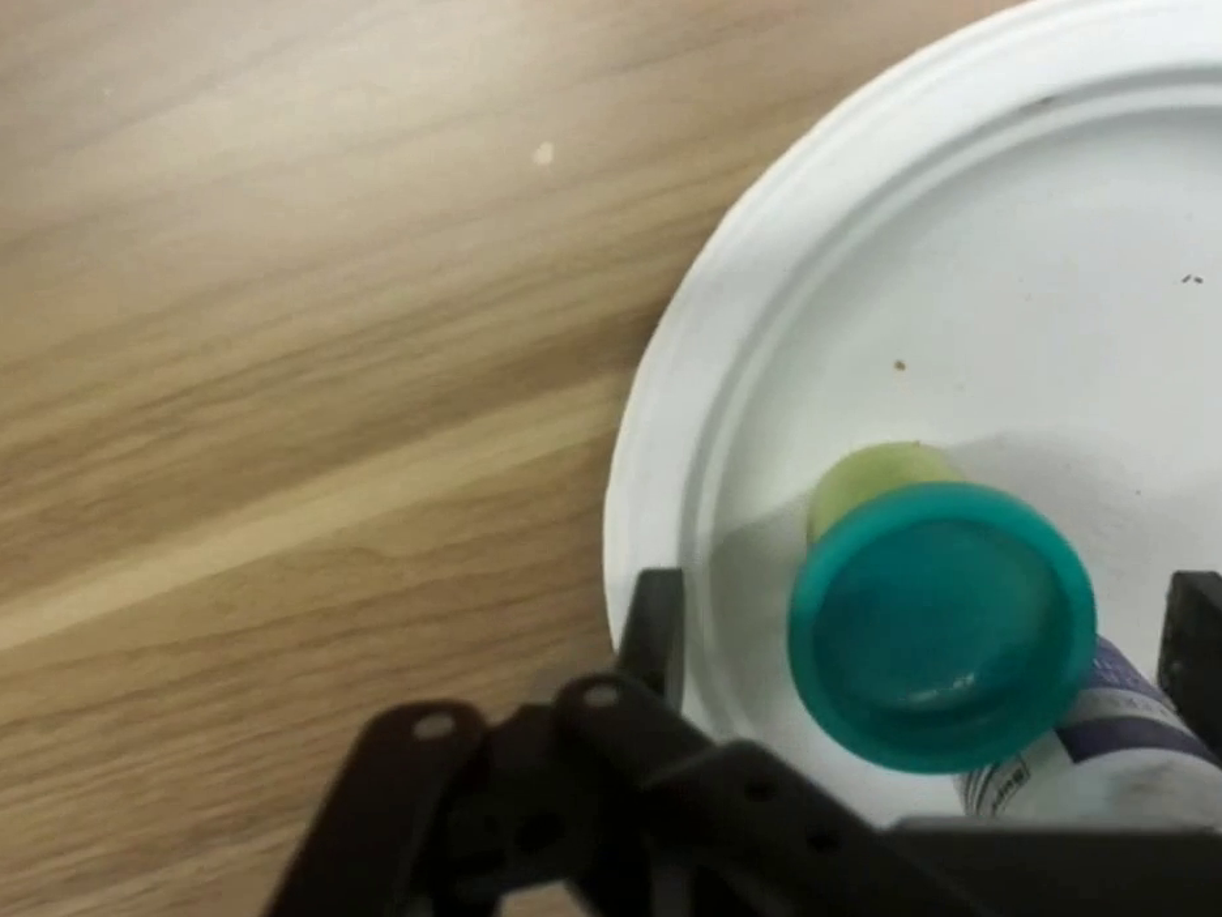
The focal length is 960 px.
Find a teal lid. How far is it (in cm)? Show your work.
Location: (939, 628)
Opposite edges: (805, 547), (1068, 708)
Apparent size = sqrt((1068 - 805)^2 + (708 - 547)^2) = 308 px
Actual size ≈ 5.2 cm
Depth = focal length * actual size / apparent size = 960 * 5.2 / 308 = 16.2 cm
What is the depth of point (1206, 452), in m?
0.205
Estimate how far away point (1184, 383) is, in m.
0.200
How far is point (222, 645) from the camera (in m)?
0.212
